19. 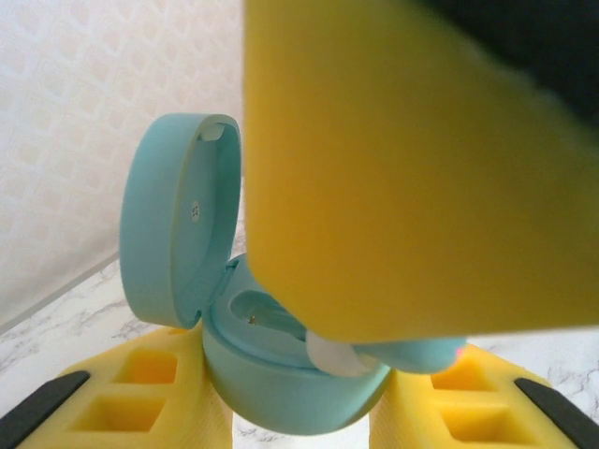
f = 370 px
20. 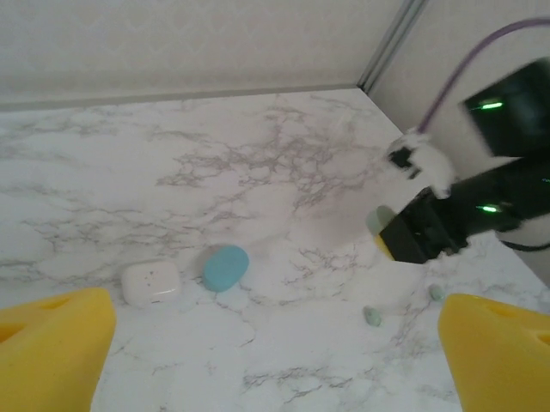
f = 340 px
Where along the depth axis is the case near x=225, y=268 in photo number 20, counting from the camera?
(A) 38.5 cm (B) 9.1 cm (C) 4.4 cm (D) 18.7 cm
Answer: (A)
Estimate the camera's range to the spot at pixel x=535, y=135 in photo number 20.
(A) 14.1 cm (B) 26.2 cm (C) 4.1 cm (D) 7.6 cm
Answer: (B)
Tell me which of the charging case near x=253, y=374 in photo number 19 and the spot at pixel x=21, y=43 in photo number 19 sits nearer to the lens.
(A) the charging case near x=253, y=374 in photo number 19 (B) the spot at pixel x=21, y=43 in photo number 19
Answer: (A)
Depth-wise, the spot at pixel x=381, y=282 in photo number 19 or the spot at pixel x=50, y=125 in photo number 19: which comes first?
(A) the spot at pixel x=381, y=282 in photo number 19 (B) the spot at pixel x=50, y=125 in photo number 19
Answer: (A)
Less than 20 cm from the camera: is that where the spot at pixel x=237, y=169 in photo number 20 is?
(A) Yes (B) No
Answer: (B)
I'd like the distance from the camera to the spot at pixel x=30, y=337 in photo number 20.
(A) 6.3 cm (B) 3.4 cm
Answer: (A)
